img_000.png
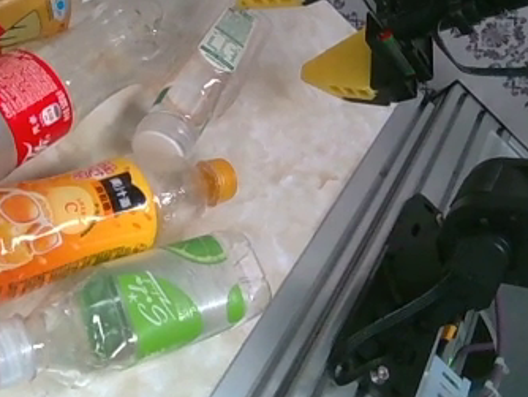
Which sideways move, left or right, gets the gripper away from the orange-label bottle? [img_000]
right
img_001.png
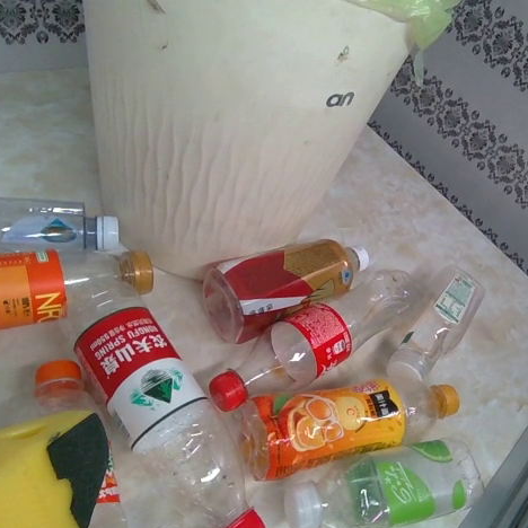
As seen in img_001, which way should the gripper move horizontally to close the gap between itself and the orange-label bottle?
left
